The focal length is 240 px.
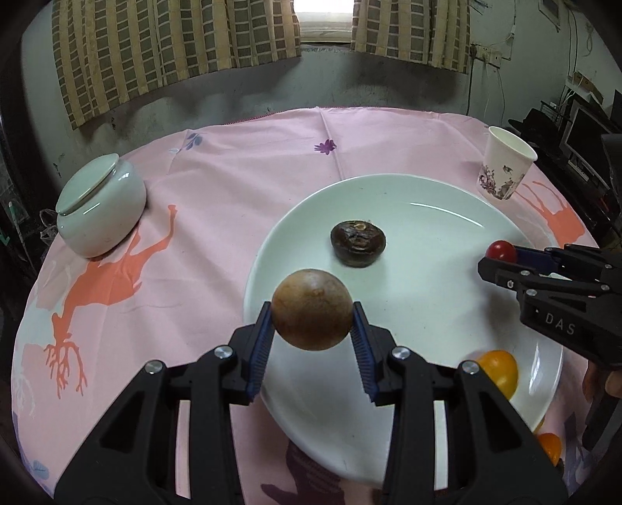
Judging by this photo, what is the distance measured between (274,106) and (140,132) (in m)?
0.54

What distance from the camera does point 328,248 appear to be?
0.626 feet

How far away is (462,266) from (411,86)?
881 millimetres

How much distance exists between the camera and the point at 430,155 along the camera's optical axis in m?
0.29

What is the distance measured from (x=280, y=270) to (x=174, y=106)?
0.86m

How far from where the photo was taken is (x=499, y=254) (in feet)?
0.47

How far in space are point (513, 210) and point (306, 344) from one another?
1.001ft

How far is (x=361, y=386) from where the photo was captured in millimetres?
127

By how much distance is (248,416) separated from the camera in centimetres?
11.7

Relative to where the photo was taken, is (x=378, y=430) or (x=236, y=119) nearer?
(x=378, y=430)

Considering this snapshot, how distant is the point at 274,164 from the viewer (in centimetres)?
27.8

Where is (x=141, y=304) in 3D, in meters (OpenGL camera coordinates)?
(-0.148, -0.051, -0.165)

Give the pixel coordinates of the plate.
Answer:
(428, 194)

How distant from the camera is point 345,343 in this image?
0.480 feet

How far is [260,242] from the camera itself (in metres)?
0.21

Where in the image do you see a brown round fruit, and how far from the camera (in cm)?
(312, 310), 9.6 cm

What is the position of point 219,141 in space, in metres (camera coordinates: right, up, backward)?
(-0.143, 0.163, -0.330)

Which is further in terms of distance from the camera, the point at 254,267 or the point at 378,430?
the point at 254,267

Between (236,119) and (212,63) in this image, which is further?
(236,119)
